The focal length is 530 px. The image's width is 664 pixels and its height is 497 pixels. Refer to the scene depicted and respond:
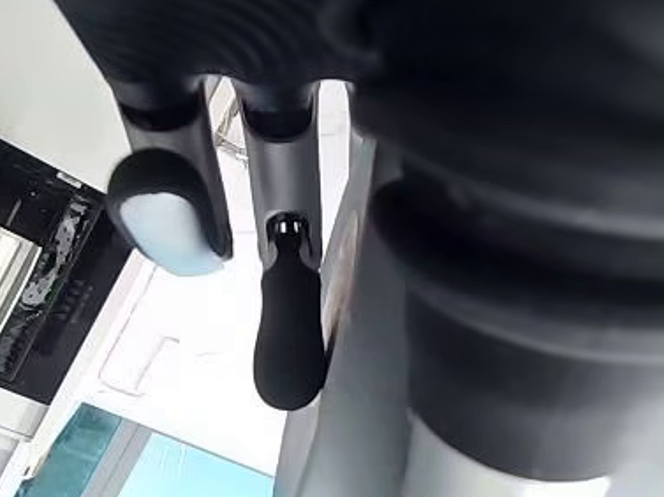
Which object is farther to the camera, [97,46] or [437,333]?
[97,46]

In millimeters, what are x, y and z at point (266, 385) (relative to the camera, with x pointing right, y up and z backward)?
(-14, -30, -120)

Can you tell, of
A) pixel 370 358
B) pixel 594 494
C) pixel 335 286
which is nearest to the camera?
pixel 594 494

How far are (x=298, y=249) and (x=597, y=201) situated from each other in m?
0.101

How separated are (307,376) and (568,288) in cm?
7.3

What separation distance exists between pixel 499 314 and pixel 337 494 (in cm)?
7.0

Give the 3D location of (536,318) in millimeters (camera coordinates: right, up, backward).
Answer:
(23, -8, -58)

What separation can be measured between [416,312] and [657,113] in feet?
0.125

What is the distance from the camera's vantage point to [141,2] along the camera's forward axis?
8.0 cm

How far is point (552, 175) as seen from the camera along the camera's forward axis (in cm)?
5.4

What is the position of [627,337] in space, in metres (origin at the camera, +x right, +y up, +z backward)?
(0.034, -0.010, -0.057)

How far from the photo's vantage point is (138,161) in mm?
116

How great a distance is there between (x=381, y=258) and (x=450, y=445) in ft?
0.101

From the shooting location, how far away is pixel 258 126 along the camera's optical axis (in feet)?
0.436

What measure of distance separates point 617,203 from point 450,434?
0.041 metres

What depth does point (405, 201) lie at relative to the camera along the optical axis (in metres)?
0.067

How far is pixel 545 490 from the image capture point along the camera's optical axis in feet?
0.234

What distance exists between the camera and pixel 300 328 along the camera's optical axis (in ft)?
0.407

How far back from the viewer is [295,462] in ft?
0.401

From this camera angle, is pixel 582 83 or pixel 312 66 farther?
pixel 312 66

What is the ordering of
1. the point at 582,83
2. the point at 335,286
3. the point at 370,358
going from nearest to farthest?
the point at 582,83, the point at 370,358, the point at 335,286

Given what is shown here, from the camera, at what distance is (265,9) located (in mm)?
74
